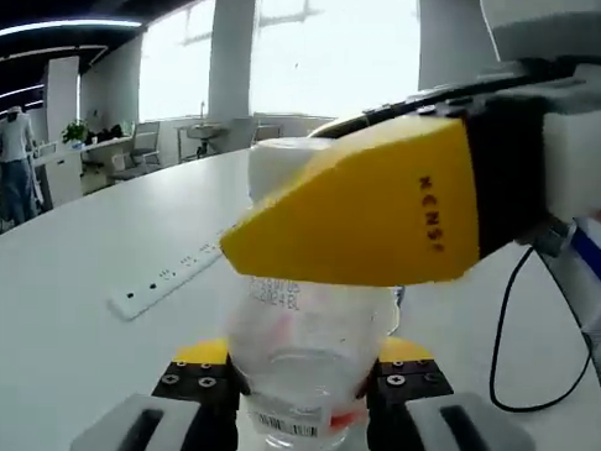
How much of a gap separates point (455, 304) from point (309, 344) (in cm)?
28.7

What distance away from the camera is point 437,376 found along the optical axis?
0.229ft

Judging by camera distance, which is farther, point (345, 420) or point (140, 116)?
point (140, 116)

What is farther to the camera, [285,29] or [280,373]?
[285,29]

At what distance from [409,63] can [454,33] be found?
1.791 feet

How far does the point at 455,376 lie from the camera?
0.593 ft

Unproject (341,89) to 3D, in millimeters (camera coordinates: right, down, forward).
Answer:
(396, -1304, 2238)

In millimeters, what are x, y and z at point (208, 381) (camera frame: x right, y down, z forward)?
(-31, 53, 73)

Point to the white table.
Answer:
[36, 326]

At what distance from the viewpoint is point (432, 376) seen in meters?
0.070

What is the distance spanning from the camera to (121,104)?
3.660 metres

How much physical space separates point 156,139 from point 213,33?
1.516 metres

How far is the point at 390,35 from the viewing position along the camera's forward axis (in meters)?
1.824

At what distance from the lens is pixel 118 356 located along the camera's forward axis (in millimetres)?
180

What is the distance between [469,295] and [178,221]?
1.645 feet

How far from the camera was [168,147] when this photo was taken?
2869 mm

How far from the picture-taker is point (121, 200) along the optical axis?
0.556m

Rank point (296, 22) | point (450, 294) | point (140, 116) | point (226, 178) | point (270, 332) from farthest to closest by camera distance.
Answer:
point (140, 116), point (296, 22), point (226, 178), point (450, 294), point (270, 332)
